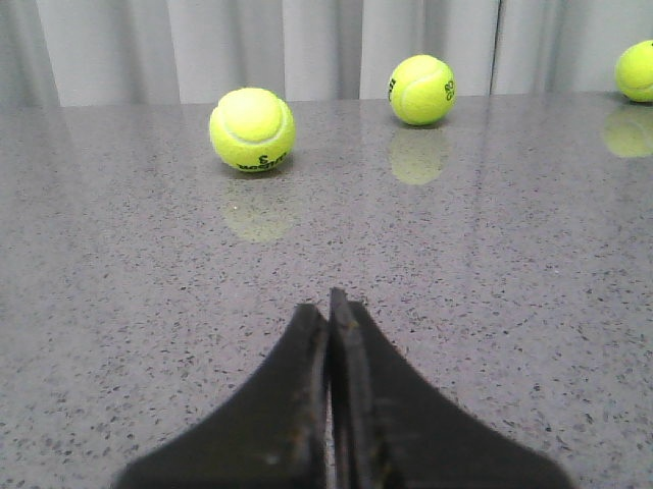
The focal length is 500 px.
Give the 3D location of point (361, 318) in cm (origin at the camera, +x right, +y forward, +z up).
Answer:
(0.7, 10.9, -2.1)

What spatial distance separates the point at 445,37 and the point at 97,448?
22.43 inches

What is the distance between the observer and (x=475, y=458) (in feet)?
0.201

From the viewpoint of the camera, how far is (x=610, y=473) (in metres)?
0.161

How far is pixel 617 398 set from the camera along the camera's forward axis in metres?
0.189

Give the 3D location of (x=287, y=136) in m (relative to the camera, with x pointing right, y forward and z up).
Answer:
(-0.032, 0.395, 0.068)

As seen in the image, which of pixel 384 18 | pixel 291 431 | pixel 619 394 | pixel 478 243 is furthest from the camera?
pixel 384 18

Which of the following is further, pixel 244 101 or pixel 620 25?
pixel 620 25

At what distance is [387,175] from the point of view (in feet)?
1.300

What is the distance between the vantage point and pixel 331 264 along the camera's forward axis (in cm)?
28.2

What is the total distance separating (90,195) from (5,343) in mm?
176

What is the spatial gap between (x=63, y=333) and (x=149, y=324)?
39mm

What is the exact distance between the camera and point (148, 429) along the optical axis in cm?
18.5

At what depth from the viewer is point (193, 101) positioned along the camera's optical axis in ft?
2.082

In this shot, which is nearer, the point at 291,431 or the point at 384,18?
the point at 291,431

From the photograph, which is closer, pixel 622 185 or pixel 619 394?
pixel 619 394

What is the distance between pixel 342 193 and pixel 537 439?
228mm

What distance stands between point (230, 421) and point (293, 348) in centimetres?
2.7

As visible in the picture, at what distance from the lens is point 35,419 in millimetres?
191

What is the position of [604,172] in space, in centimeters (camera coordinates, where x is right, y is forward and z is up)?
(21.1, 38.4, 3.8)

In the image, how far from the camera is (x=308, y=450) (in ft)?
0.207

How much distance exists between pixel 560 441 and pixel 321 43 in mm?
530

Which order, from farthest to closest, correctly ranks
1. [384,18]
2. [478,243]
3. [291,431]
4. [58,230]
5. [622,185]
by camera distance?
[384,18]
[622,185]
[58,230]
[478,243]
[291,431]
